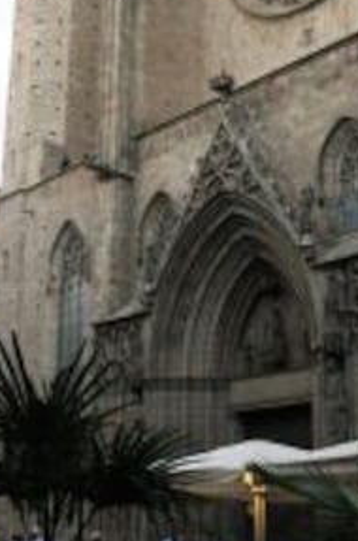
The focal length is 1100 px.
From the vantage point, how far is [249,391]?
19.8 meters

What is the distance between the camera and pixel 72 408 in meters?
5.66

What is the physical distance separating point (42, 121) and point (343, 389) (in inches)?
528

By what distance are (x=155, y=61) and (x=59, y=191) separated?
12.4 feet

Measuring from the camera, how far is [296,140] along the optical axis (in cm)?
1894

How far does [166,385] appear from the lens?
20.5 metres

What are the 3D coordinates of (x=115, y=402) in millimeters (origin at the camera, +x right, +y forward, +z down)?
(-1227, 21524, 2532)

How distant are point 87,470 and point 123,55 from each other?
19065 millimetres

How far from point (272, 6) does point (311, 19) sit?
1422mm

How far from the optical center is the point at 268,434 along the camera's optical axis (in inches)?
778

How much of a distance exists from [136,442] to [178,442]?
0.48m

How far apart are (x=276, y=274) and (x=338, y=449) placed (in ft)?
27.1

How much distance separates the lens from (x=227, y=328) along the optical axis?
20.6 metres

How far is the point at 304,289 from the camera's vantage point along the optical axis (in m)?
17.9

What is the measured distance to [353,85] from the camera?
711 inches

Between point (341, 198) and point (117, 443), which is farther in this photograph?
point (341, 198)

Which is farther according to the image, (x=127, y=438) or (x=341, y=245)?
(x=341, y=245)

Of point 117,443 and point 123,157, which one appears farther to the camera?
point 123,157

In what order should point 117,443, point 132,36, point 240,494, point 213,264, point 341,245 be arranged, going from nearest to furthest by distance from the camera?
1. point 117,443
2. point 240,494
3. point 341,245
4. point 213,264
5. point 132,36

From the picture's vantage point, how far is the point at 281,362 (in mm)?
19619

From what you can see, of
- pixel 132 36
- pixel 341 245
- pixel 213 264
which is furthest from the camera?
pixel 132 36

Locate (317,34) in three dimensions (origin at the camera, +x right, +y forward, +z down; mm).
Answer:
(2789, 22057, -4731)

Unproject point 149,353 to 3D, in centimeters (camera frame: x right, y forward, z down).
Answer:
(-55, 2055, 152)
